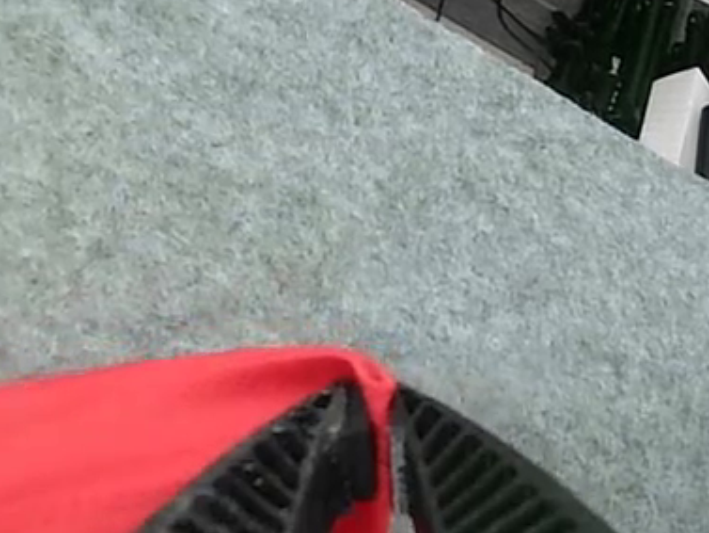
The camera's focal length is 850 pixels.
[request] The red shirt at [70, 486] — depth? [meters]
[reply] 0.150 meters.
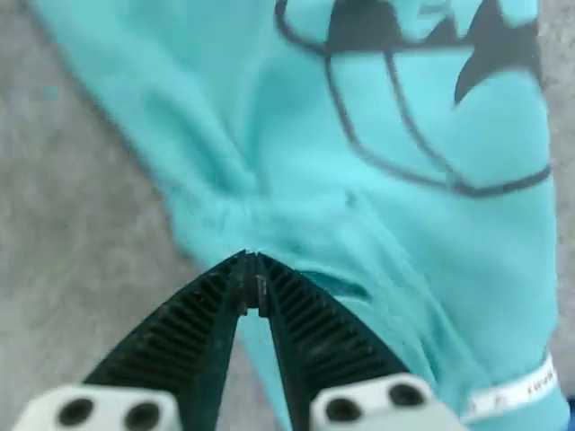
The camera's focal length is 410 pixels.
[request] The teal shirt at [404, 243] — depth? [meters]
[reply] 0.151 meters.
